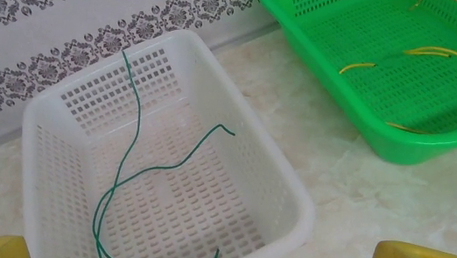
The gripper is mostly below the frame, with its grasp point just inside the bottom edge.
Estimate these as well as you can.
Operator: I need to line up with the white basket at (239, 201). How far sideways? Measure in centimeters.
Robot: 4.8 right
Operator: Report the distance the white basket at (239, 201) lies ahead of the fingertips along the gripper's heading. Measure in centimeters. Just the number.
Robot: 26.7
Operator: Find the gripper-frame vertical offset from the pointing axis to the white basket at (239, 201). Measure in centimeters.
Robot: 18.8 down
